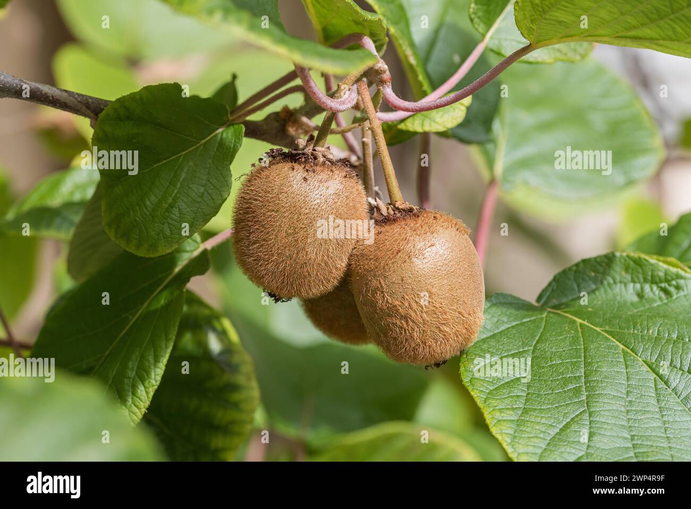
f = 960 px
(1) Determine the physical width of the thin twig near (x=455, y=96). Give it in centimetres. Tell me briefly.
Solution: Close to 0.3 centimeters.
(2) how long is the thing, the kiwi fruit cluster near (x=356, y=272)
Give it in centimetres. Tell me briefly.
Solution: Around 10.3 centimeters long.
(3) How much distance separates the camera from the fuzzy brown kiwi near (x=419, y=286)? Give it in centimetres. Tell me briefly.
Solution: Depth: 35.1 centimeters.
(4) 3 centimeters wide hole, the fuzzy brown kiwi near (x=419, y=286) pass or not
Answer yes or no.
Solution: No
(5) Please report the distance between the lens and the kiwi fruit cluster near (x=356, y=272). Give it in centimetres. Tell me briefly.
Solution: That's 36.1 centimeters.
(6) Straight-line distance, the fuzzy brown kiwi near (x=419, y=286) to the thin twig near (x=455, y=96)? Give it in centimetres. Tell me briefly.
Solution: Around 7.8 centimeters, point to point.
